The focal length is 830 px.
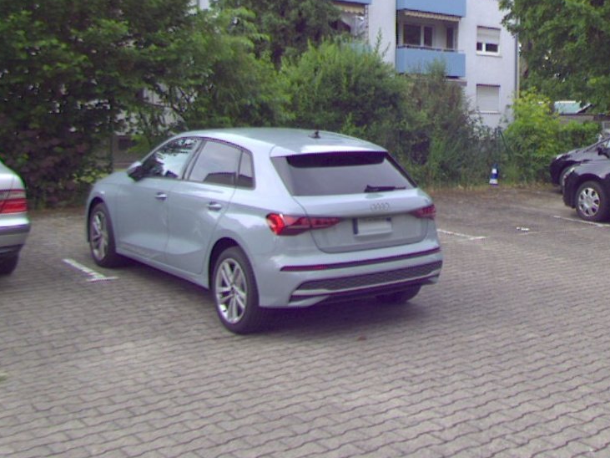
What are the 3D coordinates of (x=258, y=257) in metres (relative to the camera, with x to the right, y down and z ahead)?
(-0.32, 0.19, 6.15)

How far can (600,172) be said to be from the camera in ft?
41.2

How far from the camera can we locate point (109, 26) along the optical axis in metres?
11.3

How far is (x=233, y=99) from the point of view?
47.3 feet

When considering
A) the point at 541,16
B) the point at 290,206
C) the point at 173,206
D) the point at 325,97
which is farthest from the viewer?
the point at 541,16

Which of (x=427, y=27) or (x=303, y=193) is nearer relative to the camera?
(x=303, y=193)

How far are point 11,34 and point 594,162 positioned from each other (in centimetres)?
863

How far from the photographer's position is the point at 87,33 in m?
11.3

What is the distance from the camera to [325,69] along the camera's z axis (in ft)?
52.3

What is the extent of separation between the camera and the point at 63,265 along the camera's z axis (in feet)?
27.9

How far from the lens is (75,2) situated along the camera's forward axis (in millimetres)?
11188

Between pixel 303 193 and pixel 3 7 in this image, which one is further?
pixel 3 7

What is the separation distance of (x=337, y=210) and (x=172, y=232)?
187 centimetres

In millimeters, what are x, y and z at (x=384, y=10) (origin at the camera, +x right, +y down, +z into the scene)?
(3510, -9257, 35766)

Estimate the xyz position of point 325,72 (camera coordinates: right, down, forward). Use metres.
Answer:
(0.40, -2.91, 15.85)

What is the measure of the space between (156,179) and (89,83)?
5.64m

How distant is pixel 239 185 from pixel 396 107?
1025cm

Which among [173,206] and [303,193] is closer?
[303,193]

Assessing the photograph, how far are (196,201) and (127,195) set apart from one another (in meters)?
1.45

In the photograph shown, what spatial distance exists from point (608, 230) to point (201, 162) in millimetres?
6876

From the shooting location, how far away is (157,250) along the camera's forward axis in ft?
24.9

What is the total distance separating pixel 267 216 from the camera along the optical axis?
6.15 metres

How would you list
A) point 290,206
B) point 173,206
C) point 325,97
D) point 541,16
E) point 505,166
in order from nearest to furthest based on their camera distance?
point 290,206 < point 173,206 < point 325,97 < point 505,166 < point 541,16
